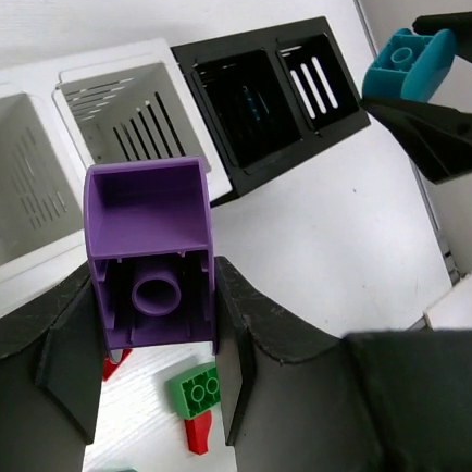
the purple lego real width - 3.3 cm
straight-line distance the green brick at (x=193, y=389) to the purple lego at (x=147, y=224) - 27.3 cm
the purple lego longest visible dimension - 5.5 cm
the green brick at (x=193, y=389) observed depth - 35.2 cm
